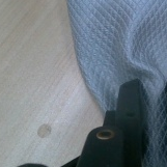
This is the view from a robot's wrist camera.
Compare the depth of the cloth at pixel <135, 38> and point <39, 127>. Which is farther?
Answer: Point <39, 127>
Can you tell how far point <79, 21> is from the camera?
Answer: Around 10.5 centimeters
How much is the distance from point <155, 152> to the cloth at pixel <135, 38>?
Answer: Around 4.5 centimeters
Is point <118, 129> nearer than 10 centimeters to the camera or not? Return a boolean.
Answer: True
